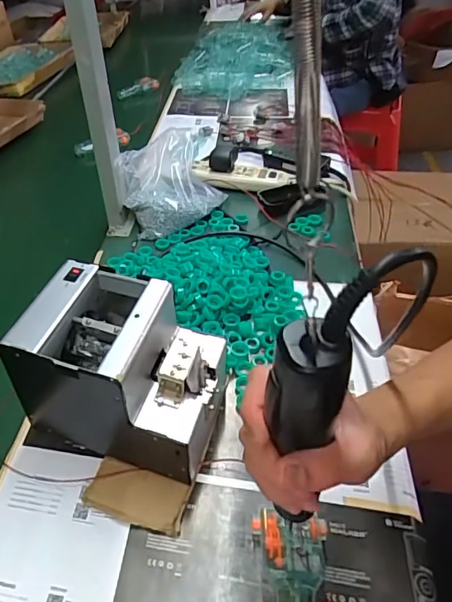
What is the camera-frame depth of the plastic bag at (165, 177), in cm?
81.4
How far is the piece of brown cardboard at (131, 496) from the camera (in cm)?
46.3
